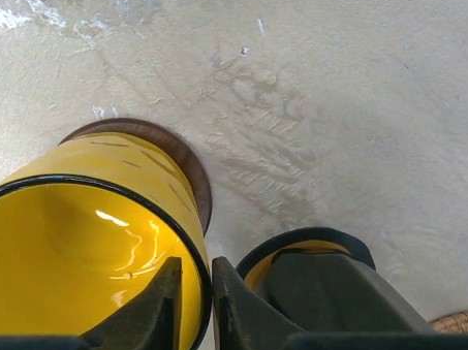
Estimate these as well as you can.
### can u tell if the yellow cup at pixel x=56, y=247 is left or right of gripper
left

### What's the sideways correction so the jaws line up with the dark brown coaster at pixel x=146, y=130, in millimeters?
left 25 mm

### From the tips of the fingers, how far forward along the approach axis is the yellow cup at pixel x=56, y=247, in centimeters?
roughly 3.2 cm

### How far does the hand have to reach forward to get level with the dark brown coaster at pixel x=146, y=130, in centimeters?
roughly 7.8 cm

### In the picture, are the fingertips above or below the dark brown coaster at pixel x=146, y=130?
below

